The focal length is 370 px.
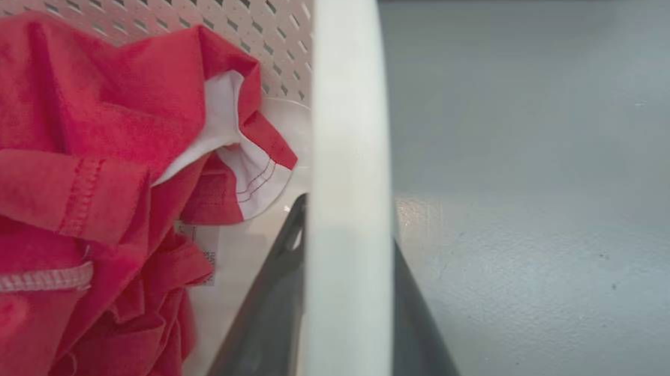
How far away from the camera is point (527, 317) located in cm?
18.7

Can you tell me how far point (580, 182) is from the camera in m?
0.195

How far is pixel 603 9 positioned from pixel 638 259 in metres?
0.148

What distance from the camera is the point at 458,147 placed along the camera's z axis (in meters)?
0.220

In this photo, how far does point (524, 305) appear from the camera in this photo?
0.618 feet

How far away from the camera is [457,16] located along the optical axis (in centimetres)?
23.7

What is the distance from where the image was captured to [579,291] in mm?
183

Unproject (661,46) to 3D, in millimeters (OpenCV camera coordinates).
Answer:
(187, -81, 199)

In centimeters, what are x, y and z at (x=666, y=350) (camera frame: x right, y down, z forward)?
(16.3, 8.0, 16.7)

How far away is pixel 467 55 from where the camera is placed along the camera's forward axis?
0.230 metres

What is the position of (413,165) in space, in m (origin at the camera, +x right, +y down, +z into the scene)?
(0.048, -0.014, 0.224)

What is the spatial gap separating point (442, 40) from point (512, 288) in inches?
6.22

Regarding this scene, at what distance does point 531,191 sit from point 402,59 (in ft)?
0.378

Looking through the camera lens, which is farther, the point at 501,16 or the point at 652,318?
the point at 501,16

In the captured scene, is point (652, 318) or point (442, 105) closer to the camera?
point (652, 318)

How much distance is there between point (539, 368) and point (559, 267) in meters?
0.053

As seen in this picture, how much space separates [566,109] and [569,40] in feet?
0.145

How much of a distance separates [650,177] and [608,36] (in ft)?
0.286

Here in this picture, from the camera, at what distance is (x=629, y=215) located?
0.185 metres

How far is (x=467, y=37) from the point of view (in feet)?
0.762
